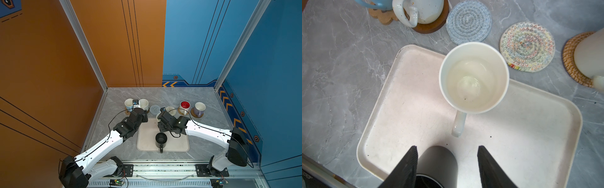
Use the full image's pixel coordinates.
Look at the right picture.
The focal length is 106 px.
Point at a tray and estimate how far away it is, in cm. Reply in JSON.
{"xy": [393, 130], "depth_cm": 23.4}
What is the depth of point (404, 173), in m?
0.068
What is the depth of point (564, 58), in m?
0.209
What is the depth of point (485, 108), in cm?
12.3
